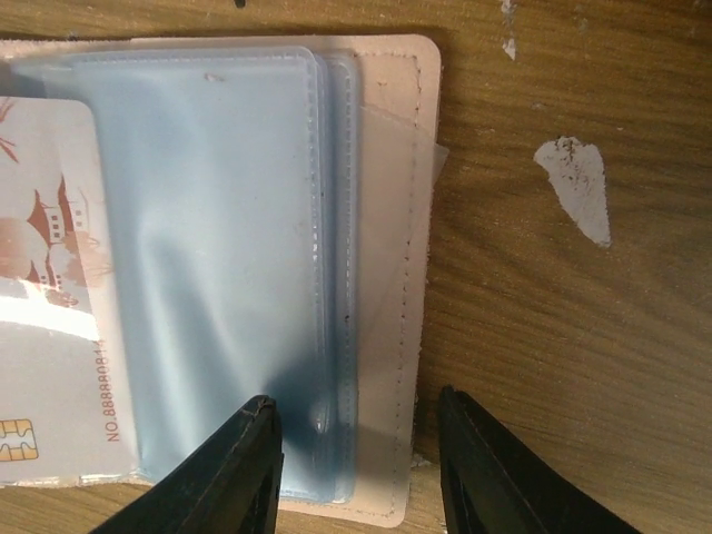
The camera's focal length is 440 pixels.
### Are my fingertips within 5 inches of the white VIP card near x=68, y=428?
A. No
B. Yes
B

